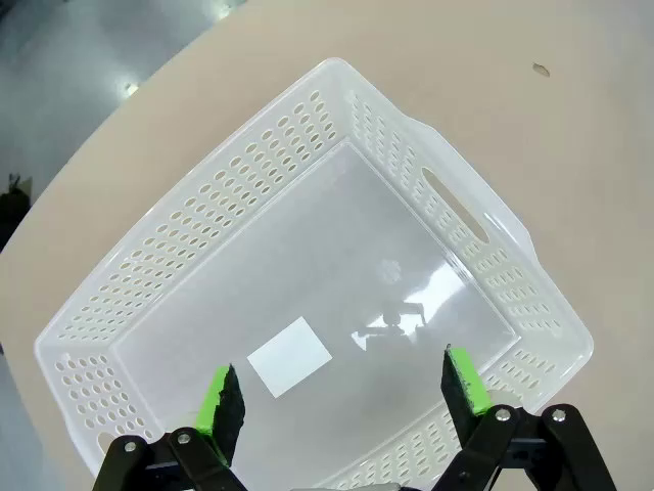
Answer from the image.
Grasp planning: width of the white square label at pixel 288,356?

3.5cm

